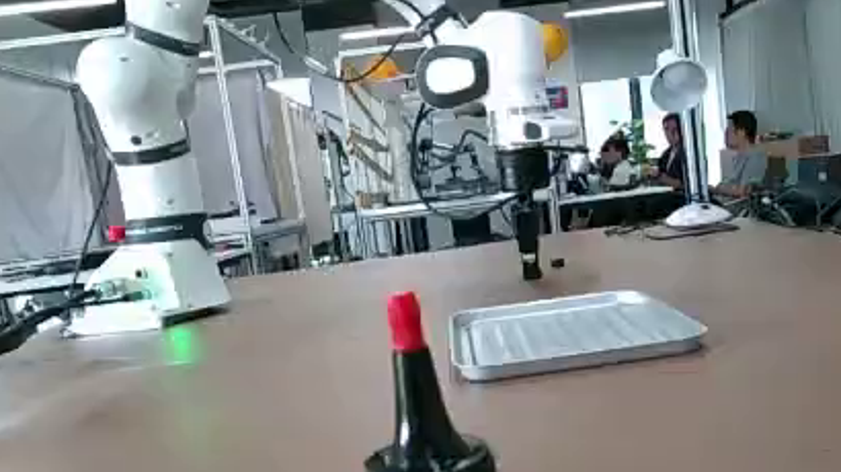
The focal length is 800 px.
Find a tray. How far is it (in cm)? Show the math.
Pixel: (618, 327)
Edge pixels: (452, 349), (688, 317)
Apparent span = √((688 - 452)² + (349 - 317)²) = 238 px
Actual span ≈ 20.2 cm
Depth = focal length × actual span / apparent span = 800 × 20.2 / 238 = 67.9 cm
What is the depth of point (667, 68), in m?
1.547
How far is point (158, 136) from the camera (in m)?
1.104
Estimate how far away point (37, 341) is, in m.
1.153
